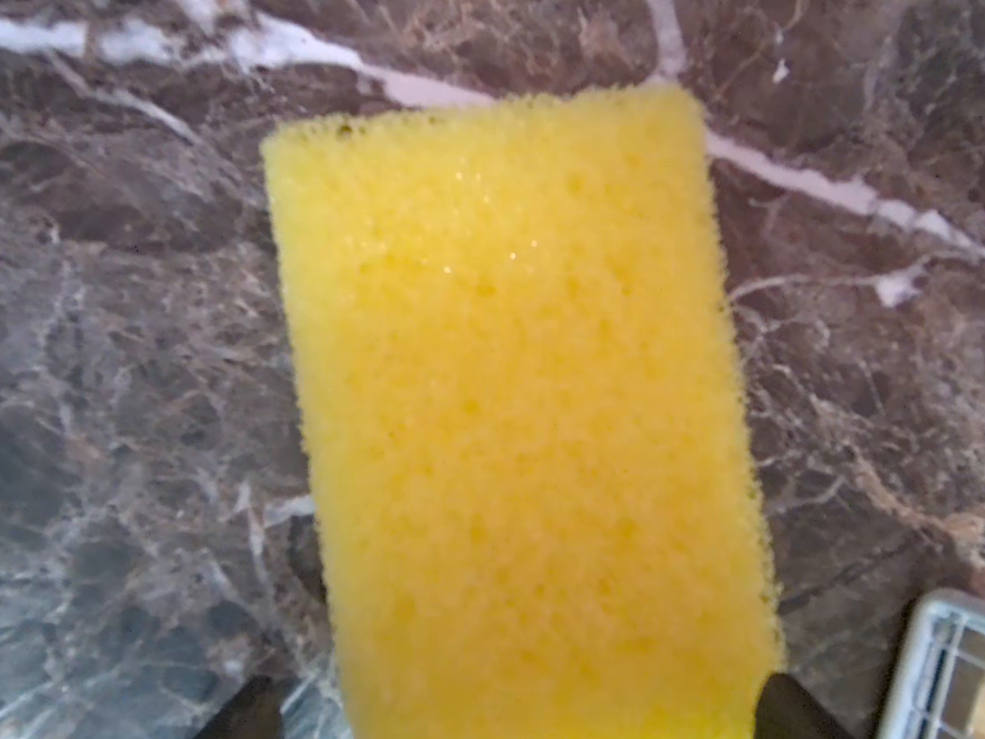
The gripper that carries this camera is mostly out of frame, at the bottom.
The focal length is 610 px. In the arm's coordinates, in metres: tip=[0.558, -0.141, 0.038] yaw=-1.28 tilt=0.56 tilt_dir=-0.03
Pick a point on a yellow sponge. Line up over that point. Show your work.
Yellow sponge: pixel (550, 581)
Going straight down, the gripper lands at: (514, 707)
Gap right in the picture ≈ 0.005 m
Gap up in the picture ≈ 0.019 m
Picture right, in the arm's axes = (cos(yaw), sin(yaw)) = (cos(-1.28), sin(-1.28)) = (0.287, -0.958)
Picture up, in the arm's axes = (-sin(yaw), cos(yaw)) = (0.958, 0.287)
Move = gap right · picture right + gap up · picture up = 0.005 · (0.287, -0.958) + 0.019 · (0.958, 0.287) = (0.020, 0.001) m
New position = tip + move = (0.558, -0.141) + (0.020, 0.001) = (0.578, -0.140) m
Length of the move = √(0.020² + 0.001²) = 0.02002 m
Lined up to begin with (within 0.02 m)? 0.02002 ≥ 0.02, so no
